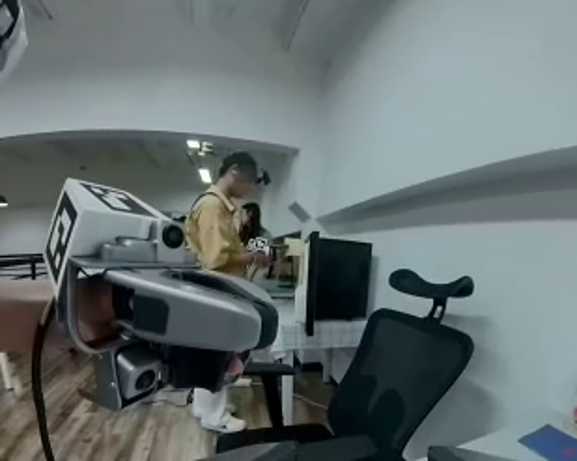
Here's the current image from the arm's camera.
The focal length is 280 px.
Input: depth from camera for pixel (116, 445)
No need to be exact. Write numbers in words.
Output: One hundred thirty-three centimetres
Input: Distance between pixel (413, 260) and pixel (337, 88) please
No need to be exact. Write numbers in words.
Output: One hundred seventy-seven centimetres
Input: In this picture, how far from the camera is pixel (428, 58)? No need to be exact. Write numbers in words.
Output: One hundred sixteen centimetres
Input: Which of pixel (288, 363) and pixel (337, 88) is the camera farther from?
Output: Pixel (337, 88)
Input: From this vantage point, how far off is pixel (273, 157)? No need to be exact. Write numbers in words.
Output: Four hundred two centimetres
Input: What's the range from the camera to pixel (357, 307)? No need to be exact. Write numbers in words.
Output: One hundred sixty-two centimetres
